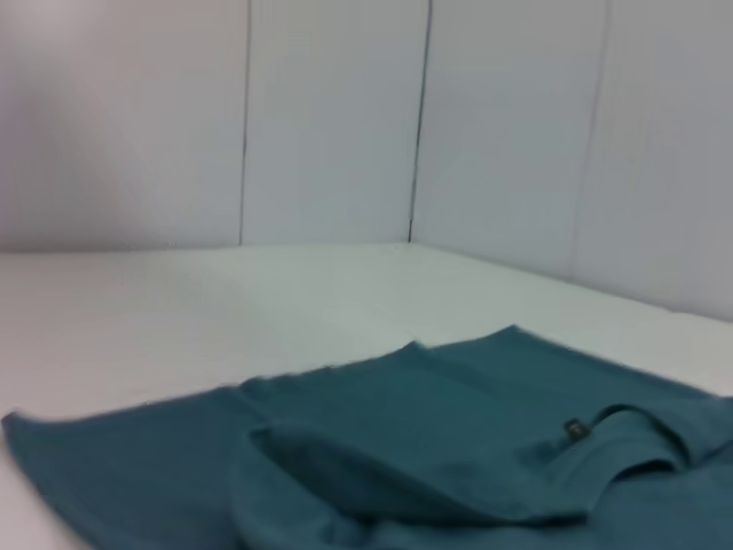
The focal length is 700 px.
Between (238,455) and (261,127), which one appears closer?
(238,455)

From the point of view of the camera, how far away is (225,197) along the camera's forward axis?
47.49 inches

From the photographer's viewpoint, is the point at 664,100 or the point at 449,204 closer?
the point at 664,100

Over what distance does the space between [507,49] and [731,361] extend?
27.98 inches

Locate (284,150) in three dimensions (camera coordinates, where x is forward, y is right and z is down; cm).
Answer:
(125.8, -13.4, -23.3)

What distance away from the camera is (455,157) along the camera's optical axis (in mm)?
1365

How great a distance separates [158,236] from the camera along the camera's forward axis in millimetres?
1153

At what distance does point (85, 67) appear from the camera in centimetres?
104.8

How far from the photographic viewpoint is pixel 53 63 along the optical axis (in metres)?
1.02

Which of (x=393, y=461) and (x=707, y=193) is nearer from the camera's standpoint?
(x=393, y=461)

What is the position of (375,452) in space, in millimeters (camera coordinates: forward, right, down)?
(460, 11, 114)

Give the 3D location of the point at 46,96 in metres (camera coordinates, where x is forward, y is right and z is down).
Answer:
(1.028, -0.456, -0.267)

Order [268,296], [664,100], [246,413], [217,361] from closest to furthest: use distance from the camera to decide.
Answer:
[246,413]
[217,361]
[268,296]
[664,100]

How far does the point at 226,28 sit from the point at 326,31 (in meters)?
0.20

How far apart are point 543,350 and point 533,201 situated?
0.57 meters

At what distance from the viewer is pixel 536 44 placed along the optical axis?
1201mm

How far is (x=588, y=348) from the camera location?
0.77m

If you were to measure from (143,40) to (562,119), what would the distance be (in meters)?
0.68

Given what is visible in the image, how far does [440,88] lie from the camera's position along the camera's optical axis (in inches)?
54.54

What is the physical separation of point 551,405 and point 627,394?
8.1 cm

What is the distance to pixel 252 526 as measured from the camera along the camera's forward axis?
14.25 inches

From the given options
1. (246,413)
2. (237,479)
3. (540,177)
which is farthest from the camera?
(540,177)

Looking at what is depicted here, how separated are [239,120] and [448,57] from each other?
1.452 feet
